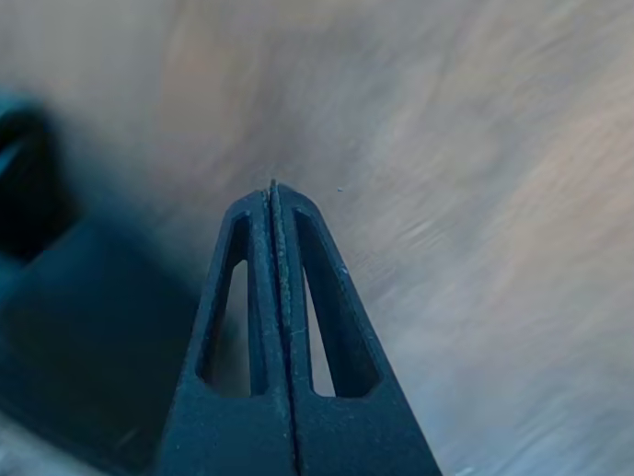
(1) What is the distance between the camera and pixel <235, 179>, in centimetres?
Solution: 45.1 centimetres
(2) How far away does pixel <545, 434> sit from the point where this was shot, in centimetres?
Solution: 53.2 centimetres
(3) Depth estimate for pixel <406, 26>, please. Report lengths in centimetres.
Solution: 34.4 centimetres
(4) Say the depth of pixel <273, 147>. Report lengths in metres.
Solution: 0.423 metres
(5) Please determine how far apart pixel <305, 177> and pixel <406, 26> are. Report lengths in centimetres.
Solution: 12.9 centimetres
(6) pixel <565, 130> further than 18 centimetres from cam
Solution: yes
